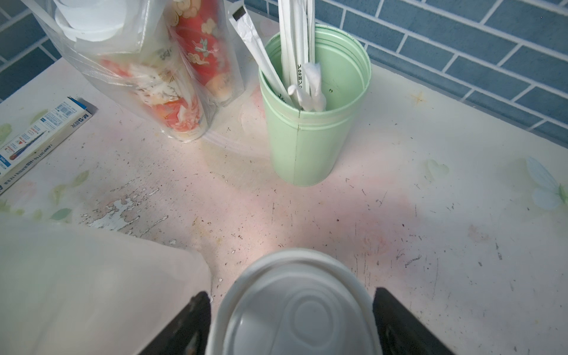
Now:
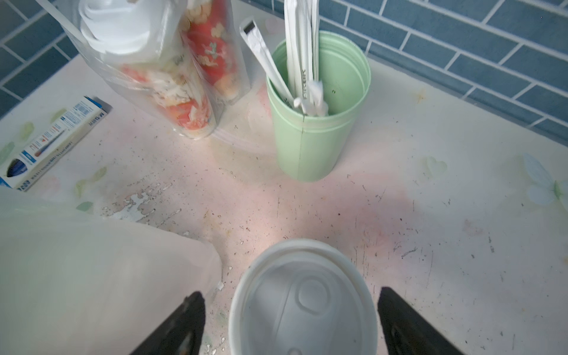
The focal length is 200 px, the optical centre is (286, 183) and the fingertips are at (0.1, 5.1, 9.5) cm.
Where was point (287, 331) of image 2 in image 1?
out of view
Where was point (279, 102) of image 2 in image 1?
[272, 97]
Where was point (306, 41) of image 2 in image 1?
[302, 33]
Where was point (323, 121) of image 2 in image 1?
[321, 117]
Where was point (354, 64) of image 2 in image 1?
[352, 60]
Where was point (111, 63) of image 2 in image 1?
[87, 54]
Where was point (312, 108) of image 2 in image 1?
[309, 99]
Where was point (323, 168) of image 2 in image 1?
[321, 170]
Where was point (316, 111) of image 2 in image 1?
[313, 104]
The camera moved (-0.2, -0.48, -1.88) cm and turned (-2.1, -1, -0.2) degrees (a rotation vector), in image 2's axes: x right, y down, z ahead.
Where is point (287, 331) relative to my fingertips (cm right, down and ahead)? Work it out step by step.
Same point in image 1: out of view, so can't triangulate
Depth ≈ 11.5 cm
Right of the camera ≈ 0.1 cm
Down from the camera ≈ 7.9 cm
Offset = (right, down, depth) - fingertips = (0.1, 7.9, 11.5) - (0.1, 5.1, 9.5) = (0.0, 2.8, 2.0) cm
Between the fingers? no
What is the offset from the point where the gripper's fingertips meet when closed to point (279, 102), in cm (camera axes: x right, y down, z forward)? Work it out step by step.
Same point in image 1: (272, 97)
Lens distortion: small
Corrected for the turn = (272, 97) rotated by (2.1, 1, 0.2) degrees = (276, 88)
Parallax in y = 88 - 102 = -14 px
Pixels from centre = 88 - 183 = -95 px
Depth = (focal length × move down - pixels from centre × move ahead) / parallax = (200 × (-0.48) - (-95) × (-1.88)) / (-14) = (-96 - 178.6) / (-14) = -274.6 / (-14) = 19.6 cm
Right of the camera ≈ -0.7 cm
Down from the camera ≈ -7.4 cm
Offset = (right, down, depth) - fingertips = (-0.7, -7.4, 19.6) - (0.1, 5.1, 9.5) = (-0.8, -12.5, 10.1) cm
Between the fingers? no
